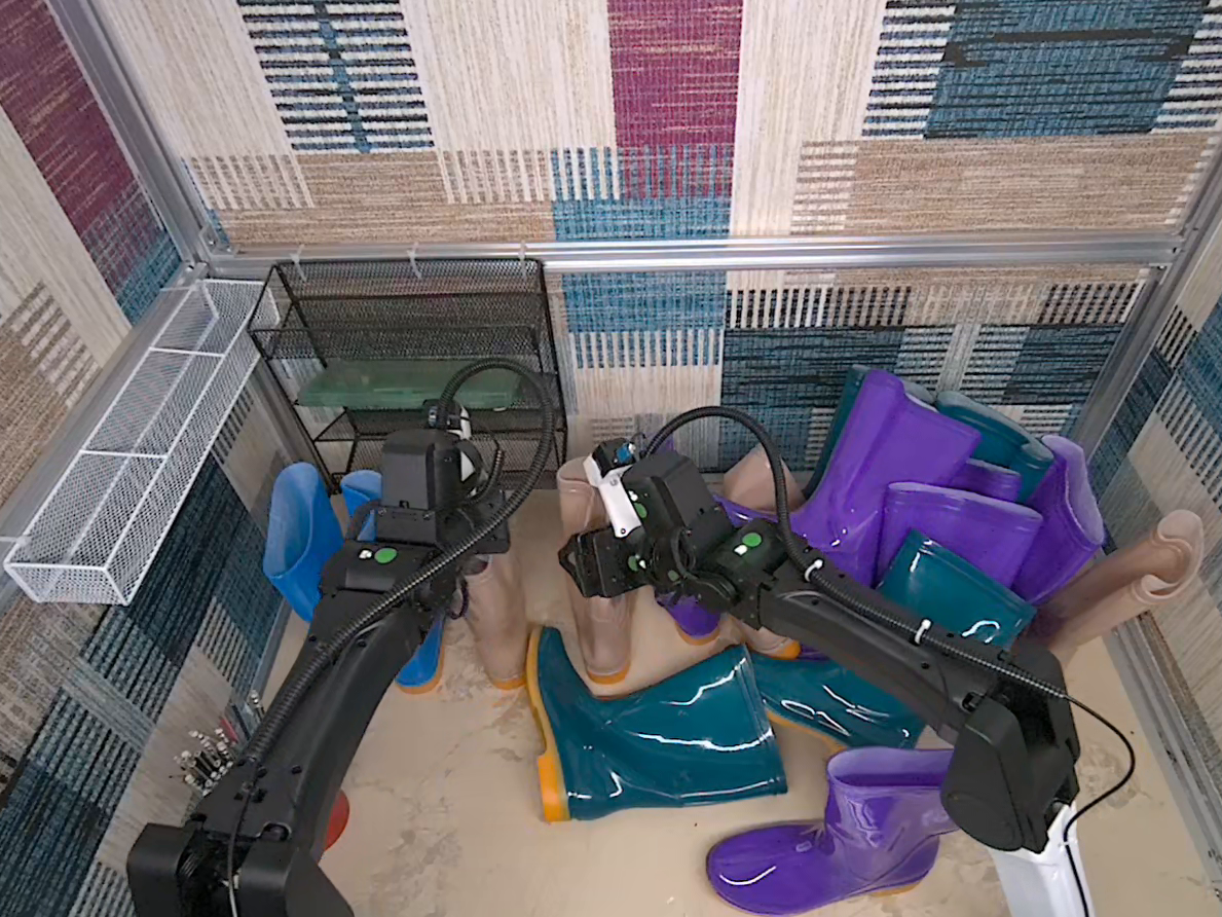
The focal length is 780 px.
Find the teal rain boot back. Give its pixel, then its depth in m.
(999, 439), 0.925 m
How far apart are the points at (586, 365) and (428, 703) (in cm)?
51.0
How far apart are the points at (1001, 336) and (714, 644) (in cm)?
58.5
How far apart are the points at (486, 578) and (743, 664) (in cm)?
31.5
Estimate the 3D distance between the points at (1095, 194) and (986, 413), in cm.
29.1
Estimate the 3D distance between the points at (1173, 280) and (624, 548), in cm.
79.4
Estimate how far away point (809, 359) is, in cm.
111.6
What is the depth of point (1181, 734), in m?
1.00
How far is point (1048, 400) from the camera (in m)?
1.17
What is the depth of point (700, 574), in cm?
64.0
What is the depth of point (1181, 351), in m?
1.00
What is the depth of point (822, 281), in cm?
102.0
